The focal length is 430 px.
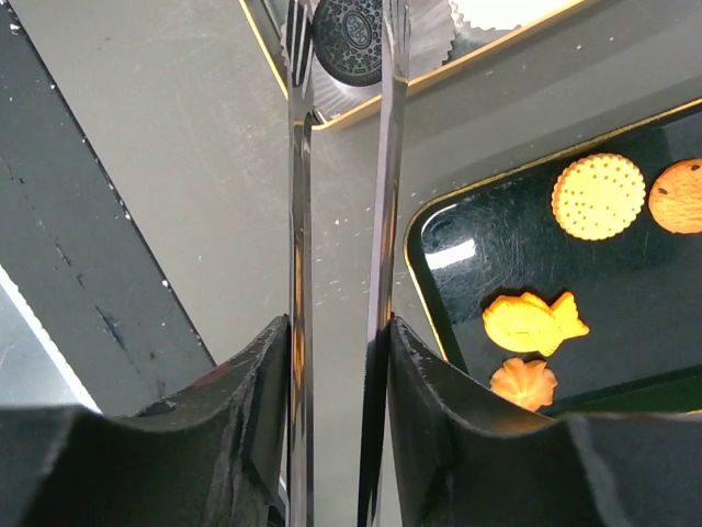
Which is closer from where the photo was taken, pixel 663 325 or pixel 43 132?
pixel 663 325

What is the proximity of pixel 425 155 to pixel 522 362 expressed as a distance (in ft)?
0.494

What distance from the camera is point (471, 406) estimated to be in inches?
2.96

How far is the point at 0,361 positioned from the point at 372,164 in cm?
35.0

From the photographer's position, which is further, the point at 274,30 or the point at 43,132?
the point at 43,132

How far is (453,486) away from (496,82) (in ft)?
0.778

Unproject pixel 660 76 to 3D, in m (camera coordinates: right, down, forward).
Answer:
(0.168, -0.103, 0.230)

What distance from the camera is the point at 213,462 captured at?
5.7cm

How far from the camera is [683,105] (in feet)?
0.740

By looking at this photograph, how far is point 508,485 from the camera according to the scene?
0.047m

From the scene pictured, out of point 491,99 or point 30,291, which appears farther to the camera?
point 30,291

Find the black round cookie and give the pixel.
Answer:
[349,38]

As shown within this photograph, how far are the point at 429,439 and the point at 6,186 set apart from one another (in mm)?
356

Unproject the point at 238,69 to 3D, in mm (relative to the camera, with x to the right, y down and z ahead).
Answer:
(-69, -121, 261)

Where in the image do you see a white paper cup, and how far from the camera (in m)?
(422, 31), 0.224 m

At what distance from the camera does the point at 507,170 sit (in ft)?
0.837

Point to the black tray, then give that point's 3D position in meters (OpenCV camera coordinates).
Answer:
(473, 275), at (0.079, 0.005, 0.276)

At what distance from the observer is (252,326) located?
1.033ft

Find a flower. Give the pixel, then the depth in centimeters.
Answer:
[522, 381], 28.0 centimeters

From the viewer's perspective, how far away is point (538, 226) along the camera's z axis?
0.854ft

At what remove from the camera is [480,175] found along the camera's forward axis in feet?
0.851
